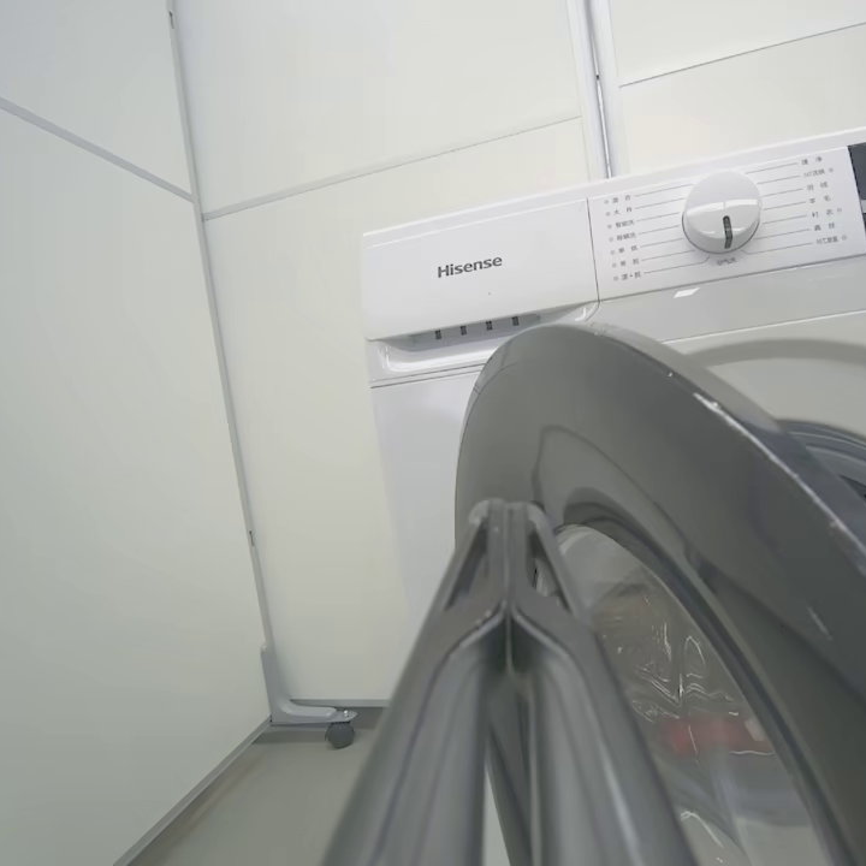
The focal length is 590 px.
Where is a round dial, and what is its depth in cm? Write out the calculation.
Pixel: (723, 208)
Opposite edges: (685, 207), (759, 217)
Apparent size = sqrt((759 - 685)**2 + (217 - 207)**2) = 75 px
Physical size ~ 4.9 cm
Depth = focal length * physical size / apparent size = 590 * 4.9 / 75 = 38.5 cm
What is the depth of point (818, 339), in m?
0.387
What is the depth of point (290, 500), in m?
1.227
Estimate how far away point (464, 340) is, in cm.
45.1
